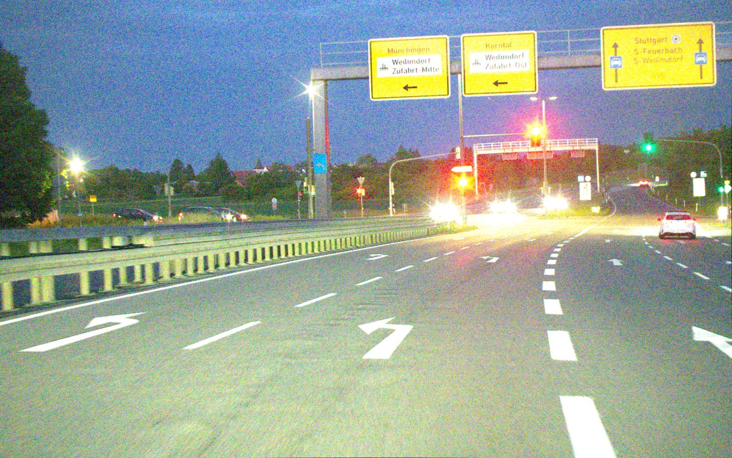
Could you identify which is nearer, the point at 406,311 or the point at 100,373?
the point at 100,373

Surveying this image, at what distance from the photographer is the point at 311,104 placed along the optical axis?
161 ft

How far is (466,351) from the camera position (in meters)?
14.5

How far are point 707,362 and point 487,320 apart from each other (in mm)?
5073

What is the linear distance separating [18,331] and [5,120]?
6101 centimetres

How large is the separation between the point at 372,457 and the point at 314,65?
41498mm

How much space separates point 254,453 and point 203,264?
69.3 feet

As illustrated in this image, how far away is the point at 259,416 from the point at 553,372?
13.5 feet

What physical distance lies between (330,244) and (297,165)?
5.32 metres

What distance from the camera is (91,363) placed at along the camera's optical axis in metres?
12.9

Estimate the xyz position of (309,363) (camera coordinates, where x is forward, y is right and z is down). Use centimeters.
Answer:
(1316, -54, 139)

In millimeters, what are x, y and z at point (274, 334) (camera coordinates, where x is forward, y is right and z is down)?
(16183, -1103, 1355)

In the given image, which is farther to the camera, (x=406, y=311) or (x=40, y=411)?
(x=406, y=311)

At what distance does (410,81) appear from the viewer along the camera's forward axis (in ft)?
160

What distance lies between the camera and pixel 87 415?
32.1 ft

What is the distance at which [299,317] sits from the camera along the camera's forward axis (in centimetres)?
1895

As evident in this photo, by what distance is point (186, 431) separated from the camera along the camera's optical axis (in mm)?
9096

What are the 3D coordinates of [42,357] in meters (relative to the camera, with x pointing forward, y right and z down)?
(13.44, -3.30, 1.35)

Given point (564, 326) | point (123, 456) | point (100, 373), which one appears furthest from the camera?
point (564, 326)

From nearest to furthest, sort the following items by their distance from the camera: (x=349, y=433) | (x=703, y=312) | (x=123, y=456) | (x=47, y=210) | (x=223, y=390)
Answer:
(x=123, y=456)
(x=349, y=433)
(x=223, y=390)
(x=703, y=312)
(x=47, y=210)

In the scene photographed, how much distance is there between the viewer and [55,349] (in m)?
14.1

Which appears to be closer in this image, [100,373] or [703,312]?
[100,373]

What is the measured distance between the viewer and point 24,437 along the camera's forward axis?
886cm
